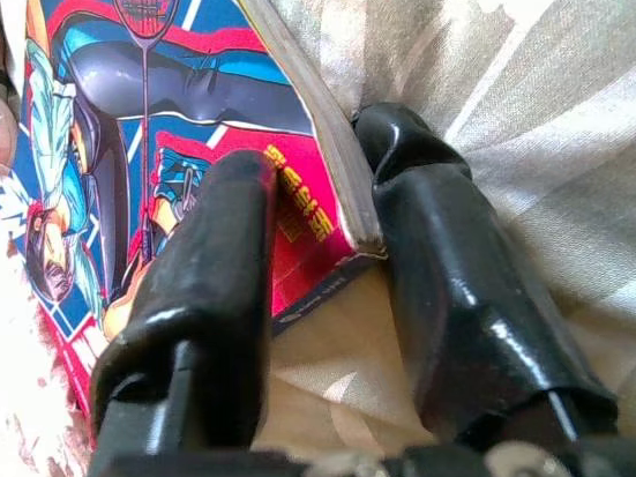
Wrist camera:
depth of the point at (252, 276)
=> Depth: 61 mm.
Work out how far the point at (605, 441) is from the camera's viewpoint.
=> The depth is 57 mm.
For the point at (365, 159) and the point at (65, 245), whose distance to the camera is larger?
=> Farther: the point at (65, 245)
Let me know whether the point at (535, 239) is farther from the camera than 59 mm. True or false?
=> True
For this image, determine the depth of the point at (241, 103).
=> Estimated at 105 mm.
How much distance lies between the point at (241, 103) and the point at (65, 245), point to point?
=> I get 142 mm.
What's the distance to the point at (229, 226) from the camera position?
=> 64 mm.
